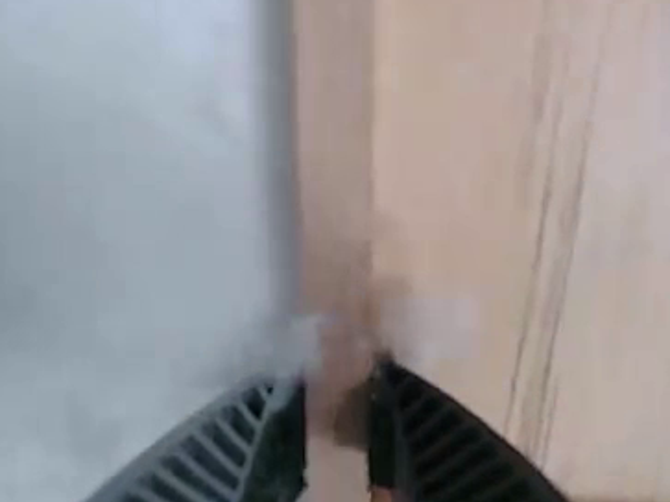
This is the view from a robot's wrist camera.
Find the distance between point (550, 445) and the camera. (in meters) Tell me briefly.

From the viewpoint of this photo, point (550, 445) is 0.125 meters away.

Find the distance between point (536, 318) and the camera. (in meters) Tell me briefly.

From the viewpoint of this photo, point (536, 318) is 0.115 meters away.

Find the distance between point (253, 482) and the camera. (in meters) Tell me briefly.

From the viewpoint of this photo, point (253, 482) is 0.099 meters away.

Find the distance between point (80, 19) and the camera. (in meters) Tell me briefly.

From the viewpoint of this photo, point (80, 19) is 0.094 meters away.

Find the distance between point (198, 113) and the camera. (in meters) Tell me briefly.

From the viewpoint of this photo, point (198, 113) is 0.099 meters away.

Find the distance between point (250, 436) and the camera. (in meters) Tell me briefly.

From the viewpoint of this photo, point (250, 436) is 0.107 meters away.

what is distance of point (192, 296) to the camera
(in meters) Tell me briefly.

Point (192, 296) appears at a camera distance of 0.110 meters.

